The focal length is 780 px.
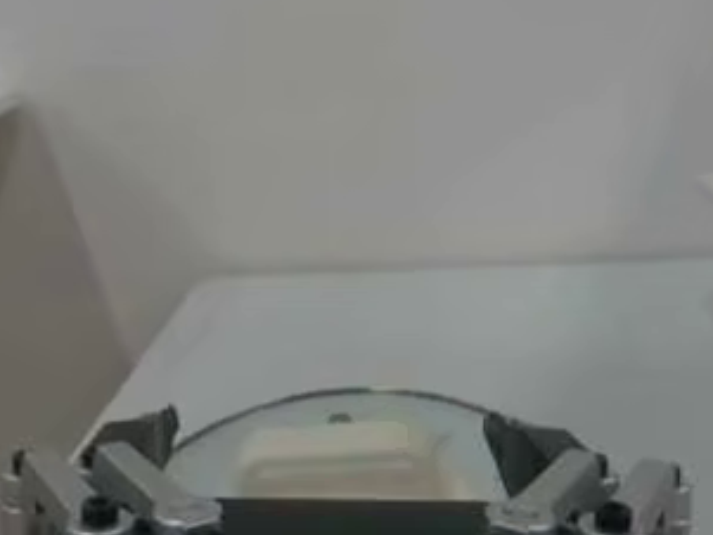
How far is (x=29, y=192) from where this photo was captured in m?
0.780

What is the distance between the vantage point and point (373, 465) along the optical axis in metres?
0.386

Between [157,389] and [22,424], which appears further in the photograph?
[22,424]

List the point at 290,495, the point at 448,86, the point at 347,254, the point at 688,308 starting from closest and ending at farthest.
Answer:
1. the point at 290,495
2. the point at 688,308
3. the point at 448,86
4. the point at 347,254

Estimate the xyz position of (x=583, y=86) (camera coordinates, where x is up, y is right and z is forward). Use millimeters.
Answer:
(156, 194, 676)

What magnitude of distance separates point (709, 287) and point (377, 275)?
27.8cm

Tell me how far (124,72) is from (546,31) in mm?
384

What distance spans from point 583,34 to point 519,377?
300 millimetres

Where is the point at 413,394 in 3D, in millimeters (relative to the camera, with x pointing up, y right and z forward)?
(-87, 38, 549)

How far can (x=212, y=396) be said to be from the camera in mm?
575

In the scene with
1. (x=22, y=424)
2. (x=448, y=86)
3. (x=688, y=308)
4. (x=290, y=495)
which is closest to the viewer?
(x=290, y=495)

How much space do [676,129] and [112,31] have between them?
1.679 ft

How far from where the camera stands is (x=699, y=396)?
20.73 inches

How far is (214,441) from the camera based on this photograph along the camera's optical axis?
51.9 cm

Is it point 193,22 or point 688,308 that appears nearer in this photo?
point 688,308

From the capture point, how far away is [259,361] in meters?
0.615

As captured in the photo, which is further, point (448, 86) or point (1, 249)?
point (1, 249)

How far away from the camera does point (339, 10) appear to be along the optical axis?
0.675 metres

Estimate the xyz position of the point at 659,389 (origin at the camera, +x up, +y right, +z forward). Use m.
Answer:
(-0.080, 0.201, 0.536)

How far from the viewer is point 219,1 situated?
0.684m

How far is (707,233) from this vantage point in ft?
2.325

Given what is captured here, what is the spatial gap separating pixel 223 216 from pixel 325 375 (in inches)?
9.53

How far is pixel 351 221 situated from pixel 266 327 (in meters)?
0.145
